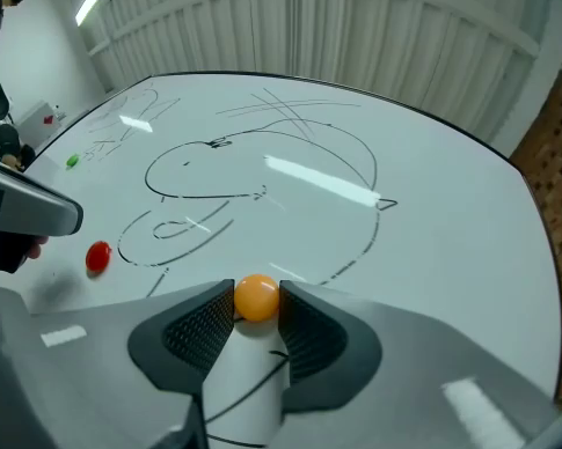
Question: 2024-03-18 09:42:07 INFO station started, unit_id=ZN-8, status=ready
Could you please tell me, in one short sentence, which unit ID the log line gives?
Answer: The unit ID in the log line is ZN-8.

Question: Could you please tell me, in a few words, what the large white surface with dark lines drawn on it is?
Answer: A whiteboard

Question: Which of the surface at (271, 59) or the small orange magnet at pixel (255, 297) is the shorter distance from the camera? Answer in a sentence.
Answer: Comparing the surface at (271, 59) and the small orange magnet at pixel (255, 297), the smaller distance from the camera belongs to the small orange magnet at pixel (255, 297).

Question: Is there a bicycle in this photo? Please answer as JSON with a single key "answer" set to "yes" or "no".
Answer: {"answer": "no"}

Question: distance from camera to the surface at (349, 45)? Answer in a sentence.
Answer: The surface at (349, 45) lies at roughly 86.2 cm from the camera.

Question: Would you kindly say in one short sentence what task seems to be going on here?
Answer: A gripper seems to be picking up or placing a small round orange object.

